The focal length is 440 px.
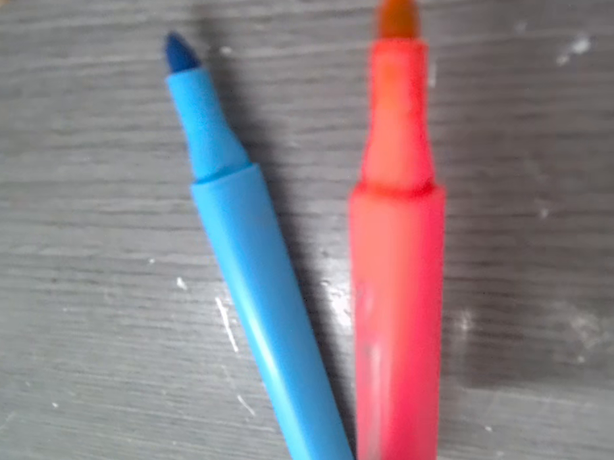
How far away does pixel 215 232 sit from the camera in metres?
0.103

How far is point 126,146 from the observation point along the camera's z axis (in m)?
0.119

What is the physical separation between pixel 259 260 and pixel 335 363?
0.035 m

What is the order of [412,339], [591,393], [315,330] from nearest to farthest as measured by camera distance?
[412,339], [591,393], [315,330]

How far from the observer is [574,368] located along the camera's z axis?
3.58 inches

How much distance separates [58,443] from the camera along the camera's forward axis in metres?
0.184

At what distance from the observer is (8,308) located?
0.531 ft

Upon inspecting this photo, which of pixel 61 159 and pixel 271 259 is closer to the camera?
pixel 271 259

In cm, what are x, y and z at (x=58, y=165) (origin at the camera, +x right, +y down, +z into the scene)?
(-6.0, -1.5, 13.0)

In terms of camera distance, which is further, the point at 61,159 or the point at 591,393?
the point at 61,159

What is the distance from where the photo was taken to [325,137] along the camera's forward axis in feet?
0.318

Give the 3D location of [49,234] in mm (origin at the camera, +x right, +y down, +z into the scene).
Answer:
(-68, 2, 142)

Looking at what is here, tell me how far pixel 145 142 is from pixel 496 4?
83 mm

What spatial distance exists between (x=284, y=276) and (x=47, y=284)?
0.081 m

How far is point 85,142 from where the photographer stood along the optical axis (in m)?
0.124

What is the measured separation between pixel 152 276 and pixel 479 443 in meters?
0.098

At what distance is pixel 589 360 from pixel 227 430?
109 millimetres

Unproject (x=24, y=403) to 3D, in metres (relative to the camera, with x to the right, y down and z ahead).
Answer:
(-0.097, 0.059, 0.181)

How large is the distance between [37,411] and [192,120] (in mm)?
137

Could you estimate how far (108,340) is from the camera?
150mm

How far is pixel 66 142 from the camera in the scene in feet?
0.413

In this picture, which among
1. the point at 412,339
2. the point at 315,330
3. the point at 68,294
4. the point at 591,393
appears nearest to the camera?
the point at 412,339

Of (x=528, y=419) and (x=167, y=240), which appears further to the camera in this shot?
(x=167, y=240)
